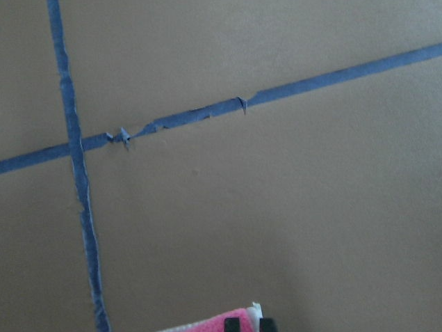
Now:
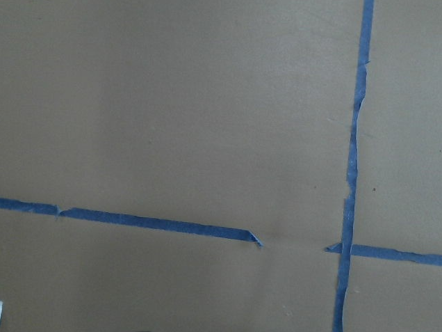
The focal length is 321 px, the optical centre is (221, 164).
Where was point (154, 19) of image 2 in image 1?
out of view
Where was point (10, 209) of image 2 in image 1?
[183, 125]
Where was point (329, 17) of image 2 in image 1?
out of view
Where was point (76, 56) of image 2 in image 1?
out of view
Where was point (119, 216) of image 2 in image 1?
[315, 81]
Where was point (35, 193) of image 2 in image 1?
[205, 97]
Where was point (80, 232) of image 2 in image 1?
[280, 115]
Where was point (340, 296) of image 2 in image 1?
out of view
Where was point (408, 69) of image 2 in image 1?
out of view
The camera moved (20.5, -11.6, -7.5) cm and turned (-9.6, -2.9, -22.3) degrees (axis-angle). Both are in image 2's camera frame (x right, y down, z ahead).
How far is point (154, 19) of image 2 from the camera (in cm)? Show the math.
Match in image 1: out of view, so can't triangulate
Depth by eye ≈ 32.5 cm
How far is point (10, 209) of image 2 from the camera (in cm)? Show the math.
Match in image 1: (183, 125)
Lens distortion: small
With the camera's turn undone = (183, 125) rotated by (9.6, 2.9, 22.3) degrees = (227, 61)
Parallax in x = 227 - 10 = 217 px
Pixels from centre = 227 - 221 = 6 px
Depth = (focal length × move right - pixels from centre × move ahead) / parallax = (321 × 20.5 - 6 × (-7.5)) / 217 = (6580.5 - (-45)) / 217 = 6625.5 / 217 = 30.5 cm
